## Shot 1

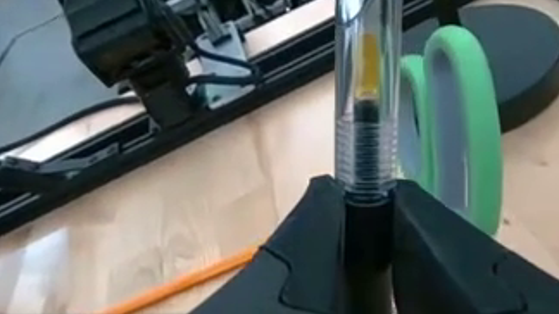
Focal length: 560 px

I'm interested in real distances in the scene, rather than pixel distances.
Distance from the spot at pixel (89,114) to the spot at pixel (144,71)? Around 223 mm.
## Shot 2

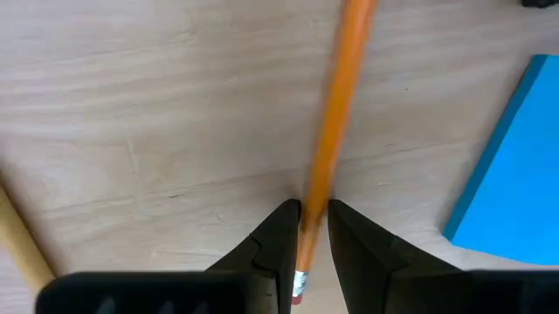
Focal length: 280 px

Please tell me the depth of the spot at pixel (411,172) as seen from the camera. Estimated at 83 mm.
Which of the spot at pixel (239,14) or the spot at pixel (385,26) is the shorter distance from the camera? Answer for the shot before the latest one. The spot at pixel (385,26), it seems.
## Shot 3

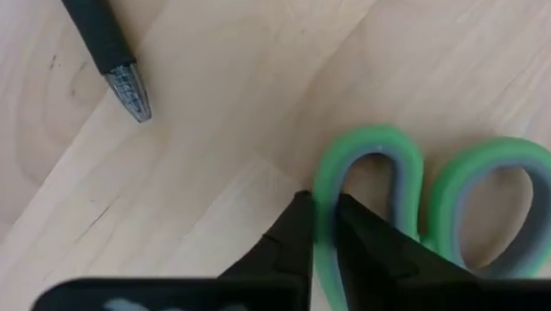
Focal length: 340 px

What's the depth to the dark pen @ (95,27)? Roughly 95 mm.
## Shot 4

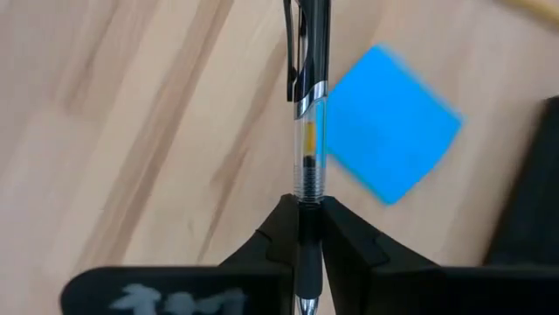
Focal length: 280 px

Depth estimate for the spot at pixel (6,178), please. Looks like 185 mm.
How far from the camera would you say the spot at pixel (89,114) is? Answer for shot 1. It's 712 mm away.
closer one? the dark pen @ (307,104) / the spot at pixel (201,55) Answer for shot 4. The closer one is the dark pen @ (307,104).
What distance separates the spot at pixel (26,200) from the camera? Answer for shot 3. Looks like 115 mm.
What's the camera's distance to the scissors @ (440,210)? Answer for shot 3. Maybe 100 mm.
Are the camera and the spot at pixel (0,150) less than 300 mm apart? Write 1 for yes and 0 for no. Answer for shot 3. 1
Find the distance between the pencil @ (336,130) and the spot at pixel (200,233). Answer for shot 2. Straight line: 54 mm.
